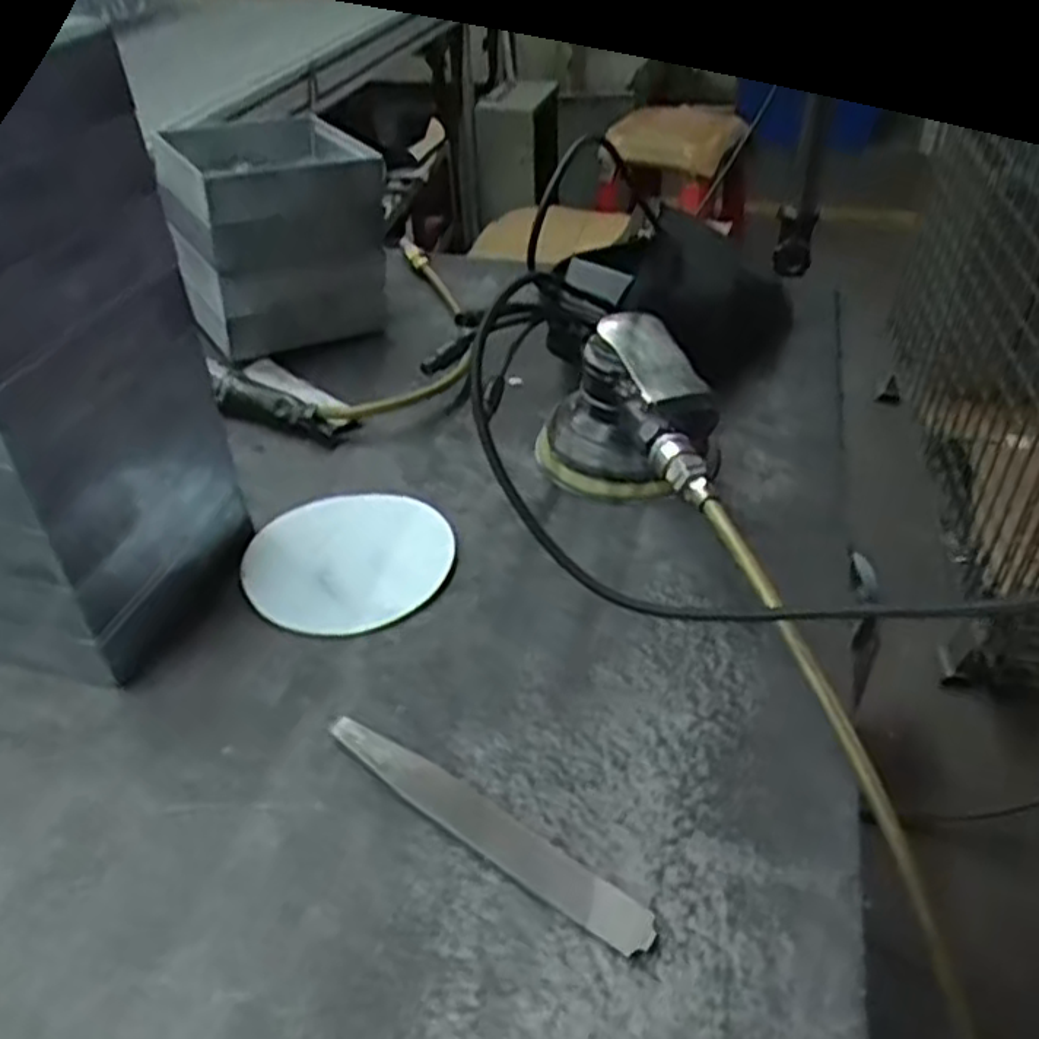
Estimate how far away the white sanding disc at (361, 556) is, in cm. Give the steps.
Edges: (240, 563), (455, 561)
Actual size ≈ 12.3 cm
Size in the image = √((455 - 240)² + (563 - 561)²) = 215 px
Focal length ≈ 890 px
Distance = focal length × actual size / size in the image = 890 × 12.3 / 215 = 50.9 cm
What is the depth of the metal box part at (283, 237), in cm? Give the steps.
Edges: (268, 118), (268, 356)
Actual size ≈ 19.0 cm
Size in the image = 356 - 118 = 238 px
Distance = focal length × actual size / size in the image = 890 × 19.0 / 238 = 71.1 cm
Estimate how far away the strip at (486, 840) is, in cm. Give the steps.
Edges: (334, 723), (652, 945)
Actual size ≈ 16.3 cm
Size in the image = √((652 - 334)² + (945 - 723)²) = 388 px
Distance = focal length × actual size / size in the image = 890 × 16.3 / 388 = 37.4 cm
